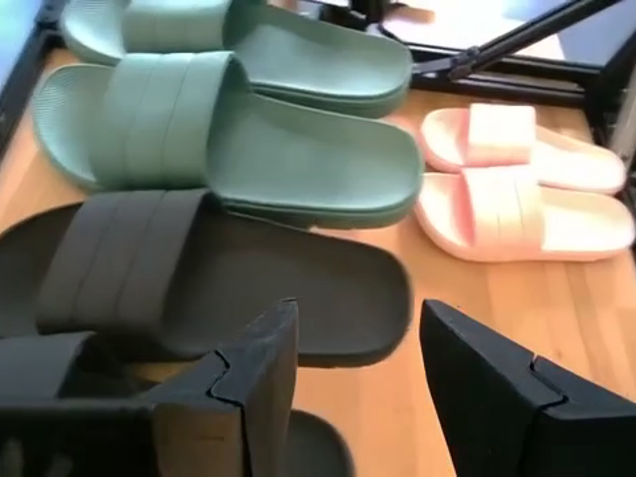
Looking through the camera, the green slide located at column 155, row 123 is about 0.238 metres away.
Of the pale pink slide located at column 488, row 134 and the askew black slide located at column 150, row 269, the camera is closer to the askew black slide.
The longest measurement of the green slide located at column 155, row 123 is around 0.266 metres.
